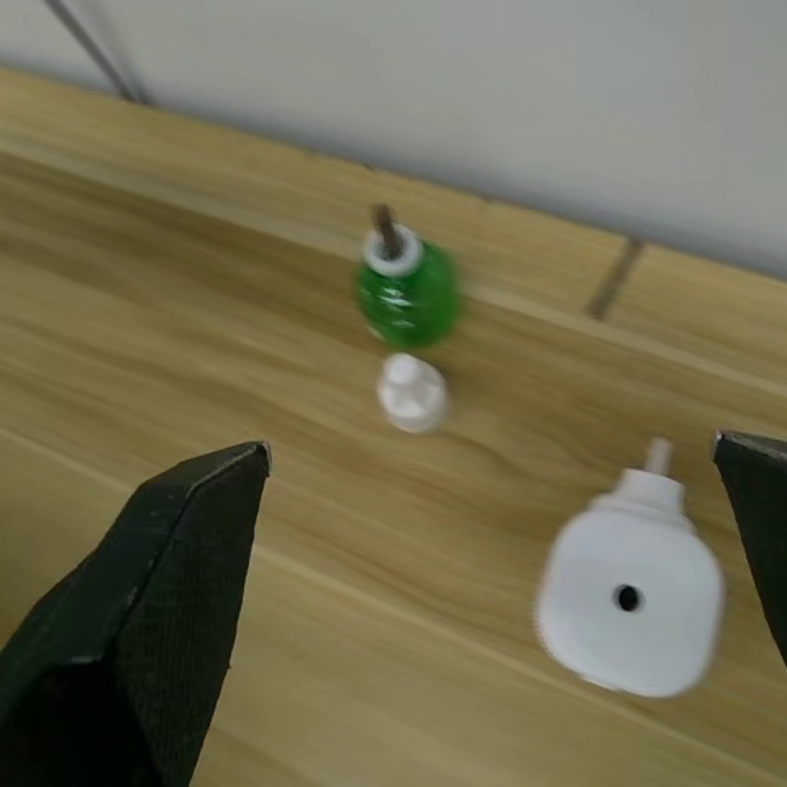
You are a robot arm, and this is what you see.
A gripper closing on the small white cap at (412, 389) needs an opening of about 2.7 centimetres.
